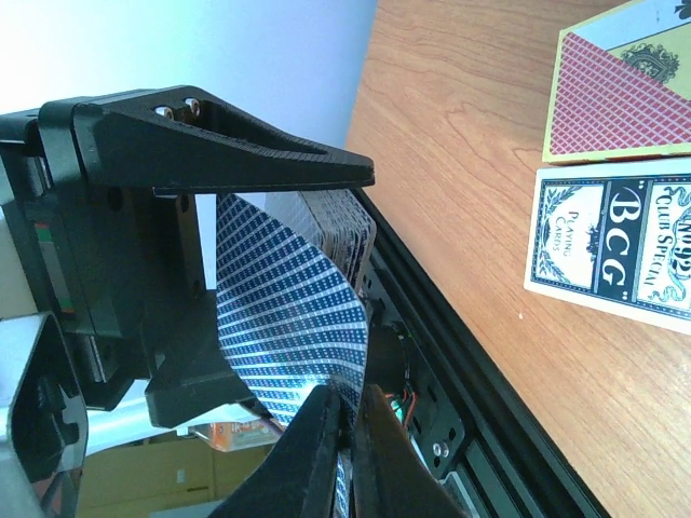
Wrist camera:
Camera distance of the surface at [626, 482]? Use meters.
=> about 0.193 meters
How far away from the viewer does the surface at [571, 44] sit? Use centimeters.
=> about 19.9 centimeters
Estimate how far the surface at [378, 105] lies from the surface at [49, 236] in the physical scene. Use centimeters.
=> about 37.6 centimeters
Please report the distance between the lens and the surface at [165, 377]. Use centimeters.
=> about 14.6 centimeters
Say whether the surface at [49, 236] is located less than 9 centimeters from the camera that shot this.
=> no
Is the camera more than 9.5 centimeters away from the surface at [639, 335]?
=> yes
